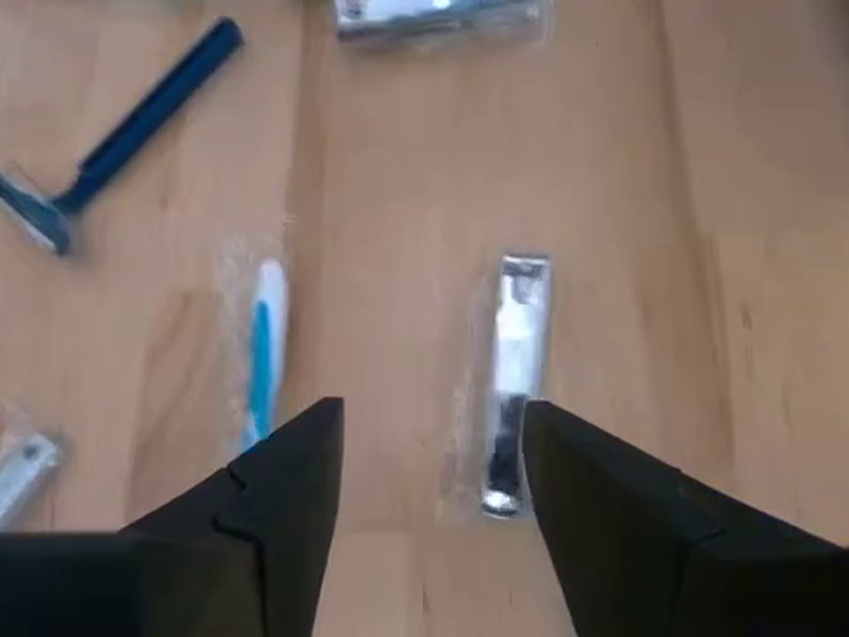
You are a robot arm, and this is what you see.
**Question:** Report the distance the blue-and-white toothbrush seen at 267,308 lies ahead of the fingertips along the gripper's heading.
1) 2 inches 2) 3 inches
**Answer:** 2

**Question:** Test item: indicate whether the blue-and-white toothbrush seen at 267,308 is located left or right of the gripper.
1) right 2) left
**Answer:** 2

